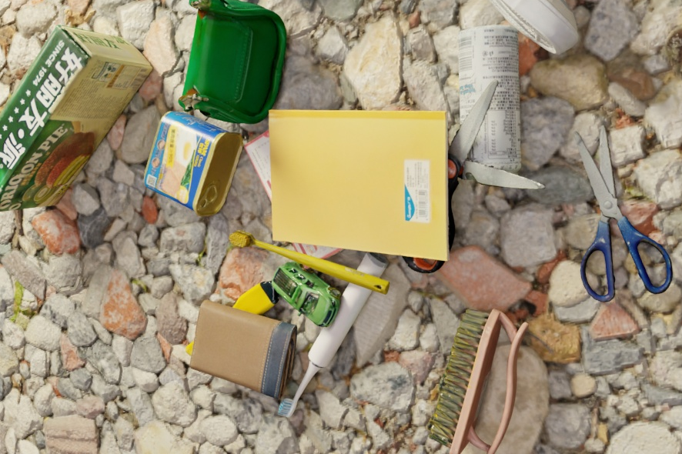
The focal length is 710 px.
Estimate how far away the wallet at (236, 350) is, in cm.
80.1
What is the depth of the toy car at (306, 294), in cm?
77.1
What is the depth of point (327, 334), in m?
0.764
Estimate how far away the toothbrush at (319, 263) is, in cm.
75.8
